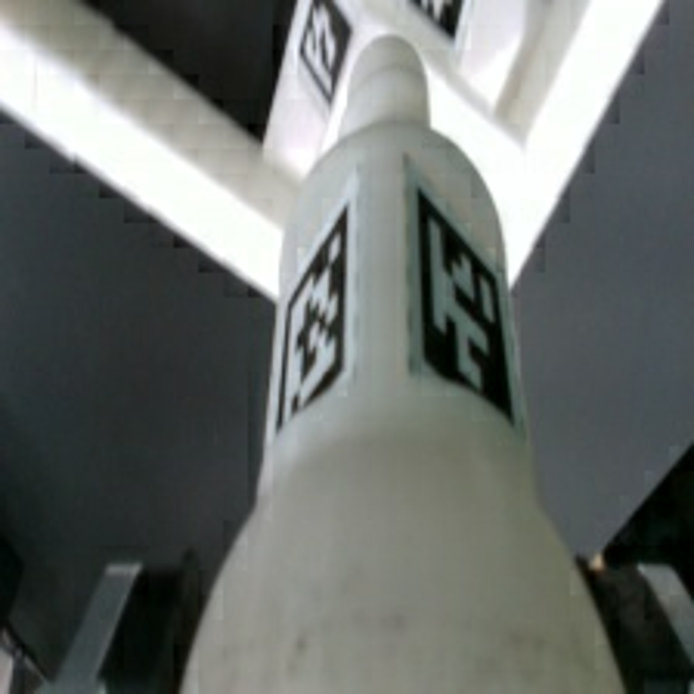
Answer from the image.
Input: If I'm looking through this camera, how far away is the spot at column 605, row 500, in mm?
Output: Estimated at 297mm.
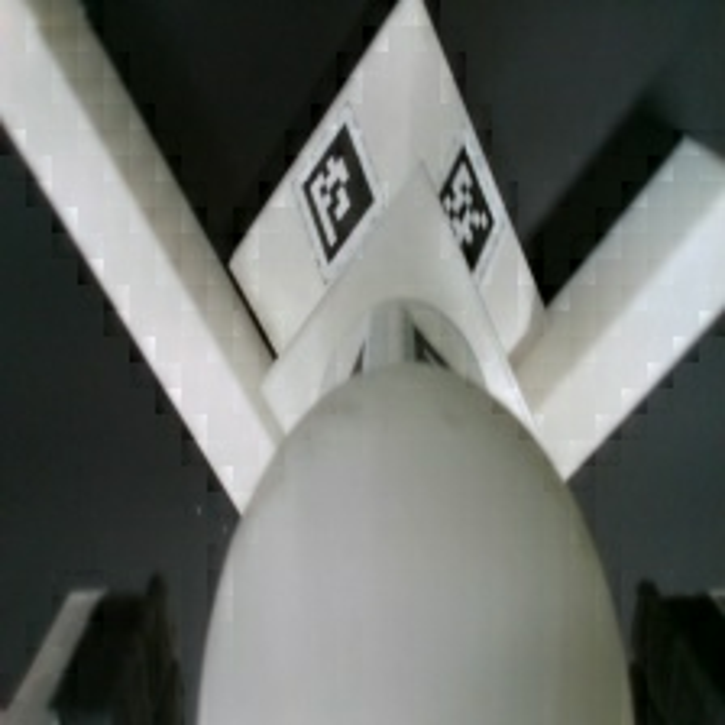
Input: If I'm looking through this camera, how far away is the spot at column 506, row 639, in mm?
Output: Estimated at 60mm.
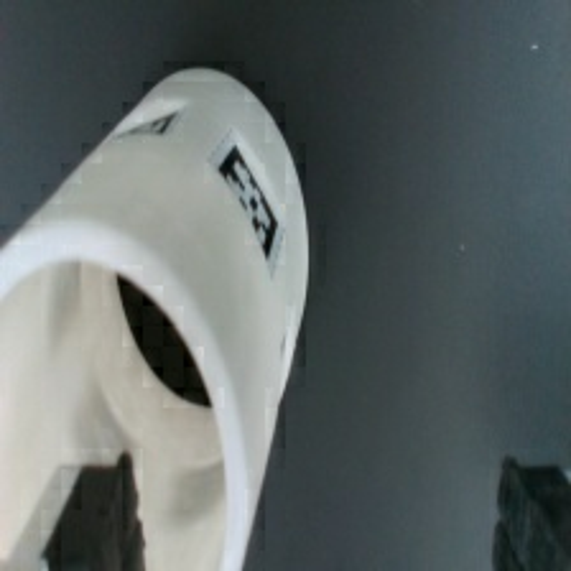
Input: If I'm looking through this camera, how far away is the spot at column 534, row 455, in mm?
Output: Estimated at 187mm.
